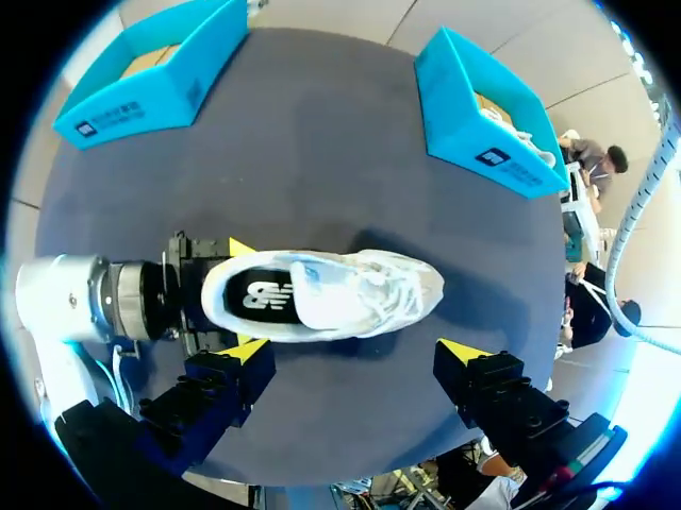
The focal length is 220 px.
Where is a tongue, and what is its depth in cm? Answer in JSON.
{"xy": [327, 300], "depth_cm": 19.5}
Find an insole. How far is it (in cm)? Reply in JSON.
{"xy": [259, 294], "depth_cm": 22.6}
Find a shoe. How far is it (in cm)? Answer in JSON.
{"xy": [280, 296], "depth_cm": 23.7}
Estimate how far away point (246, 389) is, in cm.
7.1
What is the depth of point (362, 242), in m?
0.313
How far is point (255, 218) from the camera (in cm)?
27.0
